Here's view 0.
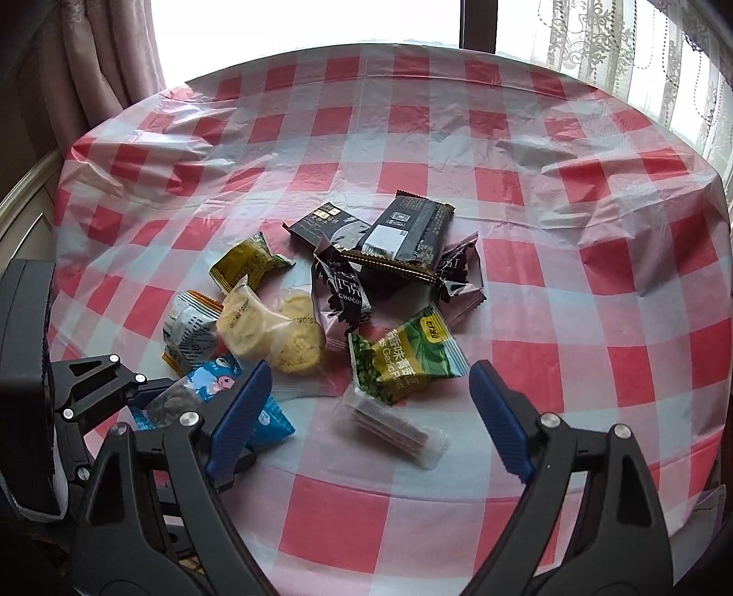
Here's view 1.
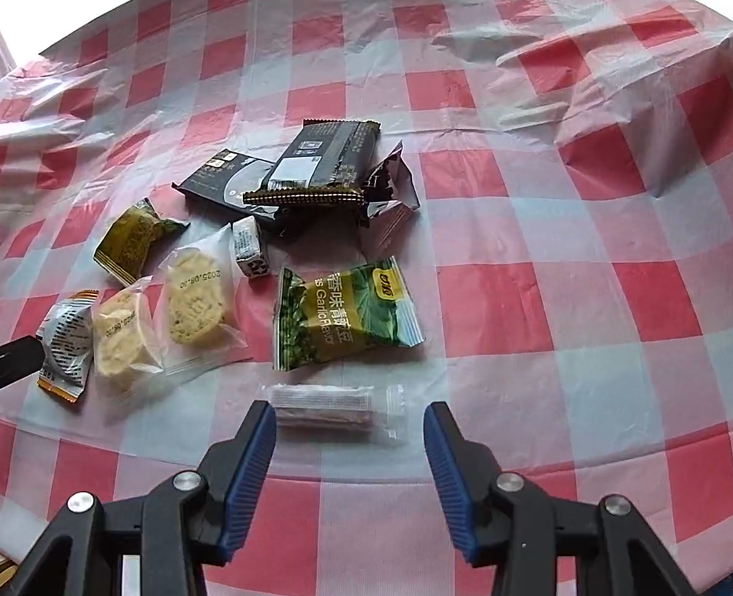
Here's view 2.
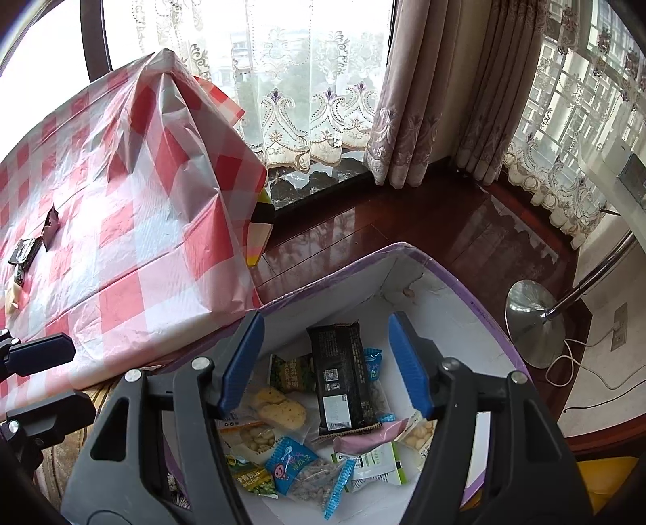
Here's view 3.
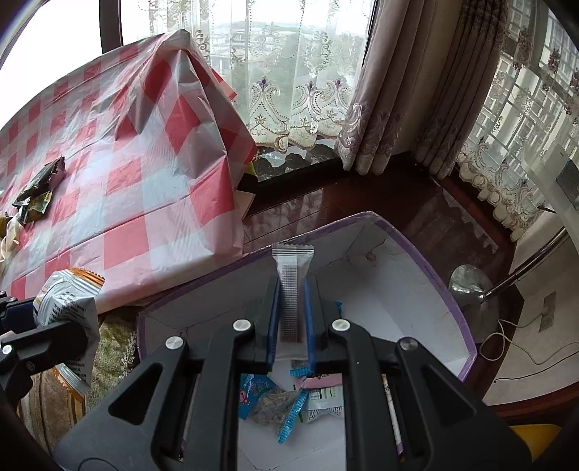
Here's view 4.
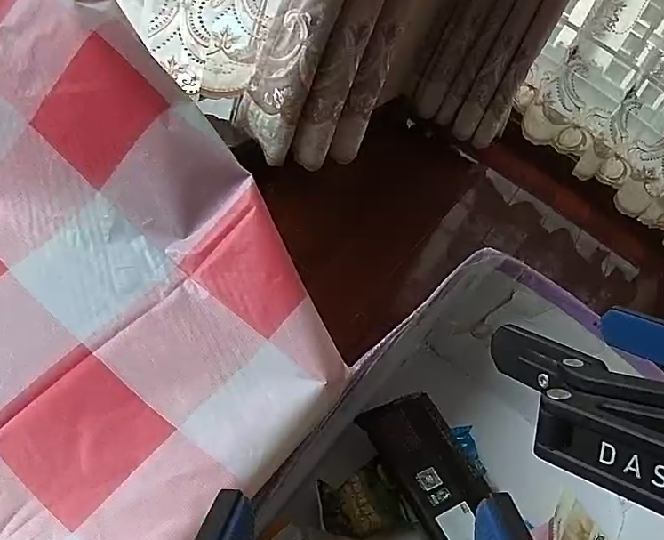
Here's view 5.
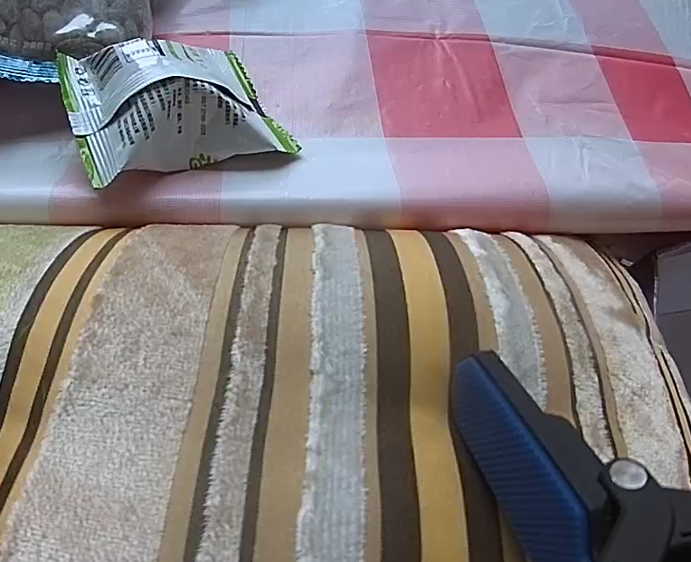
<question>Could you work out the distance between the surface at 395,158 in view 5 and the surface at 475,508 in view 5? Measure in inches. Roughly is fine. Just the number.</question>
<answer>5</answer>
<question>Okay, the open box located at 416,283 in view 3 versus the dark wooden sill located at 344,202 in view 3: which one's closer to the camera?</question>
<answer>open box</answer>
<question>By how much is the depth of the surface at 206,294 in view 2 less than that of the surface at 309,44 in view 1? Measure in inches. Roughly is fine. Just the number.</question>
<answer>6</answer>
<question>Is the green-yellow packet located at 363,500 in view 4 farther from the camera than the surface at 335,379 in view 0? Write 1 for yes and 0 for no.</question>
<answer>1</answer>
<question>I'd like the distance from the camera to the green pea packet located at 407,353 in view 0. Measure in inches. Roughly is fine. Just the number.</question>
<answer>7</answer>
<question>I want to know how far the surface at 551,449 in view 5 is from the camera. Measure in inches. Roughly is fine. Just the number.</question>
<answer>3</answer>
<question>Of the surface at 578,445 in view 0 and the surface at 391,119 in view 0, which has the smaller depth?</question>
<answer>surface at 578,445 in view 0</answer>
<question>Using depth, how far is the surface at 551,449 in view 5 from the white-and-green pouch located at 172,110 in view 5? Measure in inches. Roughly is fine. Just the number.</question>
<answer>6</answer>
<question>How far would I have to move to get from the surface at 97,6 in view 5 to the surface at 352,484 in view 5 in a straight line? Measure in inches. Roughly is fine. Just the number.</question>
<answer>7</answer>
